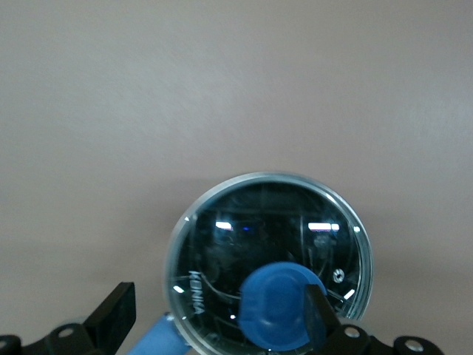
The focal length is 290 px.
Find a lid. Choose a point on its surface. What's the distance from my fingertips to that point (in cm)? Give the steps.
Where the fingertips would meet: pixel (220, 289), depth: about 16.4 cm
Lid: pixel (259, 220), depth: about 22.7 cm
Forward = object depth - fingertip depth = 22.7 - 16.4 = 6.3 cm
Right of the fingertips: about 2.6 cm
Down from the fingertips: about -3.1 cm
Total distance = sqrt(forward^2 + right^2 + down^2) = sqrt(6.3^2 + 2.6^2 + (-3.1)^2) = 7.5 cm
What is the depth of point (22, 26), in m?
0.286
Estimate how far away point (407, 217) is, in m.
0.327
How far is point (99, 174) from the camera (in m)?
0.304
